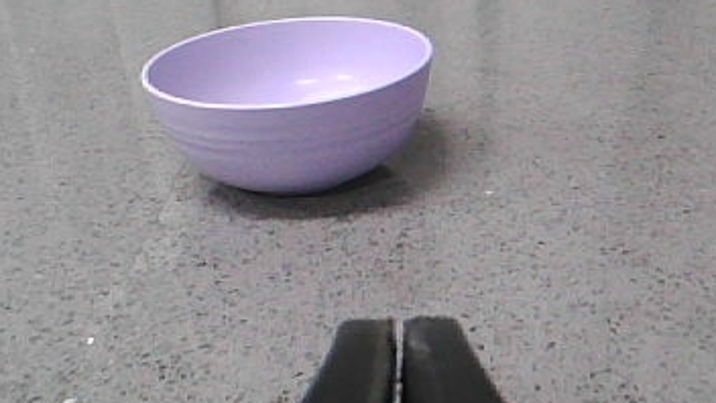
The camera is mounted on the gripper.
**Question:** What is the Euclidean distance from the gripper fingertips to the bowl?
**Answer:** 11.3 inches

